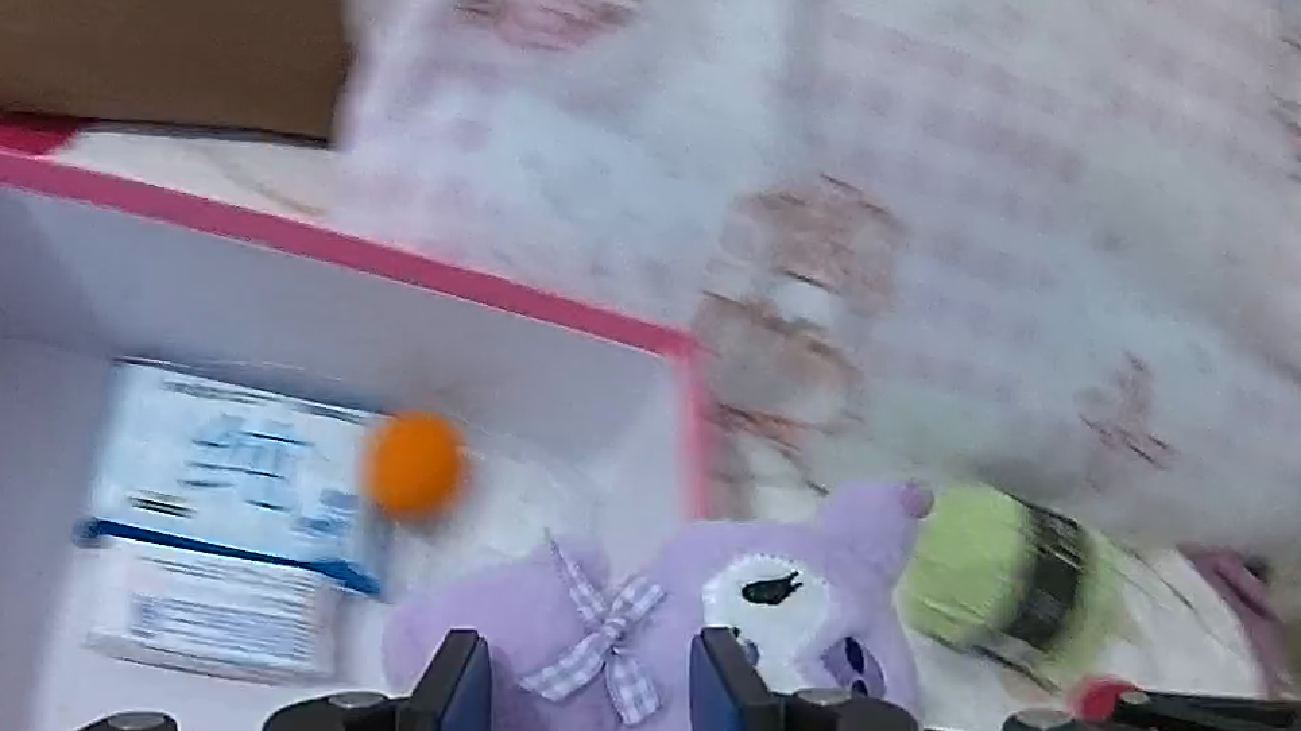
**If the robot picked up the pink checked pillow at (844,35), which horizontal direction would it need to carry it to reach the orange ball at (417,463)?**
Left.

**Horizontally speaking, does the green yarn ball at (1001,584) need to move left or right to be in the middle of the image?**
Left.

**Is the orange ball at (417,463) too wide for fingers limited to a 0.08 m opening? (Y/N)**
N.

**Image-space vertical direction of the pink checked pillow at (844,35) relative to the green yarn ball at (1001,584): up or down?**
Up.

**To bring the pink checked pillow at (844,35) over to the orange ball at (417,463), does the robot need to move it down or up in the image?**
Down.

